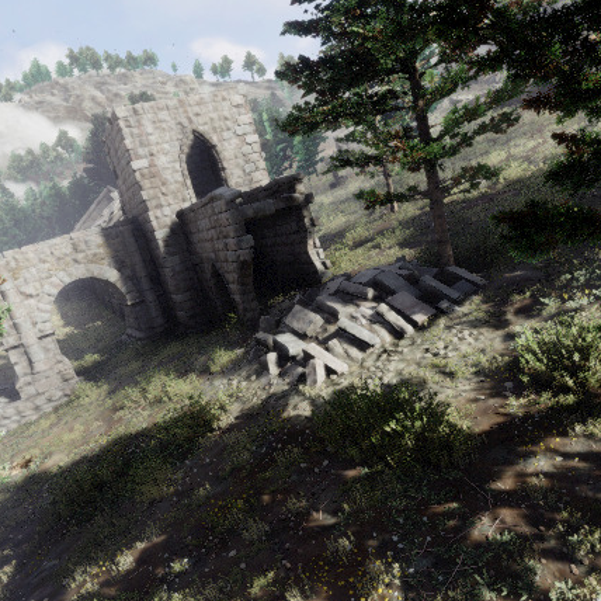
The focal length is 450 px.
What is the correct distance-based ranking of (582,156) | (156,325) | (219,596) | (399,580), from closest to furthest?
(582,156)
(399,580)
(219,596)
(156,325)

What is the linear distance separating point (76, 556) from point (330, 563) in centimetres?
530

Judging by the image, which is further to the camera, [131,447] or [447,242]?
[447,242]

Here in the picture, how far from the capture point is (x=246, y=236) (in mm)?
14424

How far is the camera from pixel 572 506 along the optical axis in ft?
17.3

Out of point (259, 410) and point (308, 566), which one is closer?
point (308, 566)

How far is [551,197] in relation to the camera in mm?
15851

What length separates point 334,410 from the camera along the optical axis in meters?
8.31

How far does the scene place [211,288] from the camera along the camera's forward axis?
1824cm

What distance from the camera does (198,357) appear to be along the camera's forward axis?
51.9 feet

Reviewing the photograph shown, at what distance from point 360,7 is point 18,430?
60.6ft

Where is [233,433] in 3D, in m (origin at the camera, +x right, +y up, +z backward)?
(-1.50, -2.91, -9.62)

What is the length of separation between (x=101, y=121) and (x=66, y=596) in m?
56.0

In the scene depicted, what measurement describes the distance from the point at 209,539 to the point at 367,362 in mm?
5113

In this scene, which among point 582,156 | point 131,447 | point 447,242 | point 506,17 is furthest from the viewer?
point 447,242

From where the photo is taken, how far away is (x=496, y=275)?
12079 millimetres

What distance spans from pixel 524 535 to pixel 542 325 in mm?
4885

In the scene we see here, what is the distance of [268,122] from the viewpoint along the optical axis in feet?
215

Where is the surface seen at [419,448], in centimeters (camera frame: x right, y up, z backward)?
(180, -231, -711)

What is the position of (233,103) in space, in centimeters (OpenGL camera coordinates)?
(-308, 875, -2017)

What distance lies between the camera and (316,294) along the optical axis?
14.3m

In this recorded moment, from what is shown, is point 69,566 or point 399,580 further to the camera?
point 69,566

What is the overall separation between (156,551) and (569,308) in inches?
349
